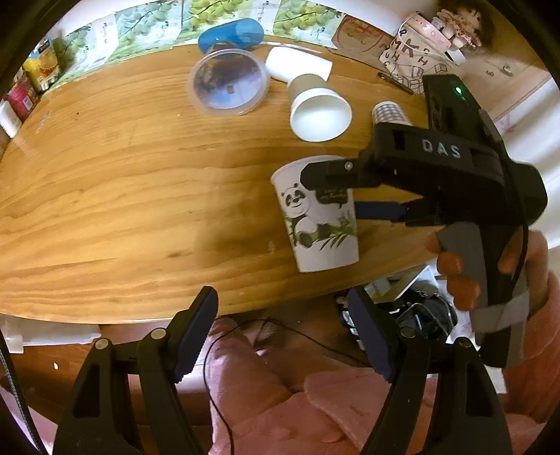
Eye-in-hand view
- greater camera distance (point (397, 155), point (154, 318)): point (154, 318)
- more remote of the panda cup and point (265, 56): point (265, 56)
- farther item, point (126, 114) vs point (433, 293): point (433, 293)
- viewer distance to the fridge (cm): not visible
